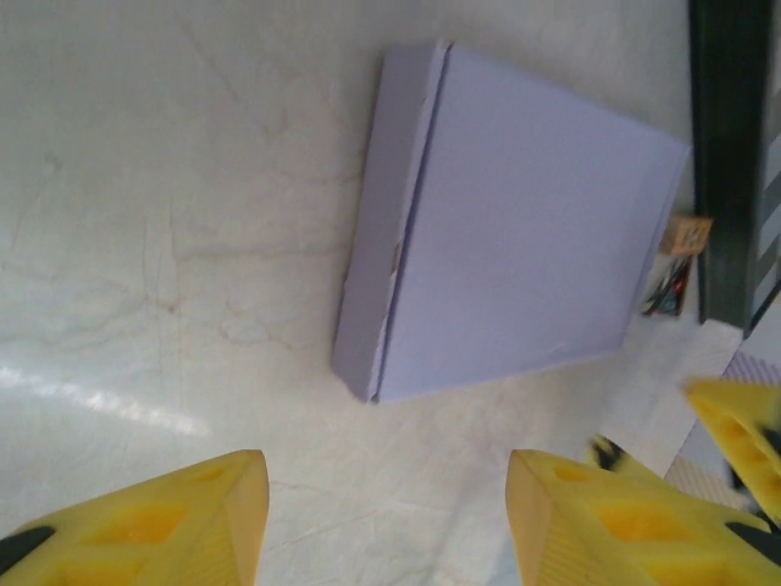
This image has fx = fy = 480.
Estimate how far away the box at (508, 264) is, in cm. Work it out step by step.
Actual size ≈ 13.1 cm
Edge pixels: (488, 380), (540, 80)
Apparent size = √((540 − 488)² + (380 − 80)²) = 304 px
Distance = focal length × actual size ÷ apparent size = 480 × 13.1 ÷ 304 = 20.7 cm
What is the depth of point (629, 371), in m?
0.424
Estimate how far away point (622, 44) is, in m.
0.259
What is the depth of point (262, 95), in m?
0.155
